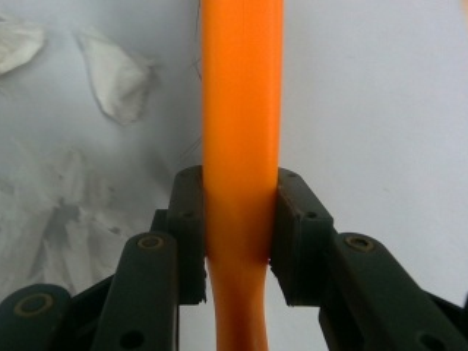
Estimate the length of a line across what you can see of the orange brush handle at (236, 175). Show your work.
Physical size ≈ 2.0 cm
Endpoints: (204, 175), (275, 175)
Apparent size = 275 - 204 = 71 px
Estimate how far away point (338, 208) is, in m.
0.183
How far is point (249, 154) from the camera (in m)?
0.086
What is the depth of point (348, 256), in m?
0.067
